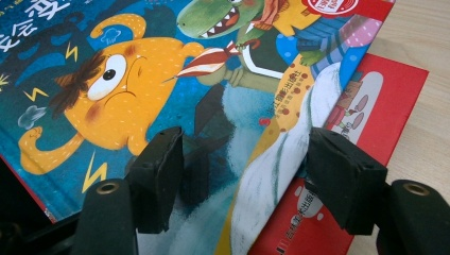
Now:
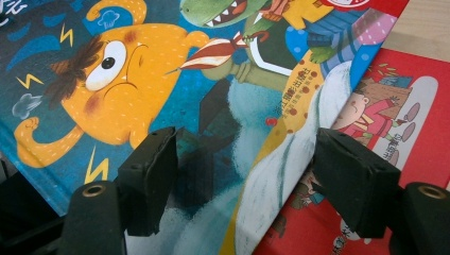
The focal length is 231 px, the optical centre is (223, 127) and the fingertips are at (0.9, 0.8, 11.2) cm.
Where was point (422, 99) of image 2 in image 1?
[370, 91]
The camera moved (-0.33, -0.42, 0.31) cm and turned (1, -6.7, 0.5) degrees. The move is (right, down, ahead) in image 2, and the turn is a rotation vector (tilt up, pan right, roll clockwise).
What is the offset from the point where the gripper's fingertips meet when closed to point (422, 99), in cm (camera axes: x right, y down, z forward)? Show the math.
In image 1: (370, 91)
Lens distortion: small
Corrected for the turn = (370, 91) rotated by (-1, 6.7, -0.5) degrees = (410, 91)
Shift in x = 410 - 422 = -12 px
Pixels from centre = 410 - 223 = 187 px
Depth = (focal length * move right - pixels from centre * move ahead) / shift = (231 * (-0.33) - 187 * 0.31) / (-12) = (-76.23 - 57.97) / (-12) = -134.2 / (-12) = 11.2 cm
Right of the camera ~ 9.8 cm
Down from the camera ~ -1.4 cm
Offset = (right, down, depth) - fingertips = (9.8, -1.4, 11.2) - (0.9, 0.8, 11.2) = (8.9, -2.2, 0.0) cm
Between the fingers? no
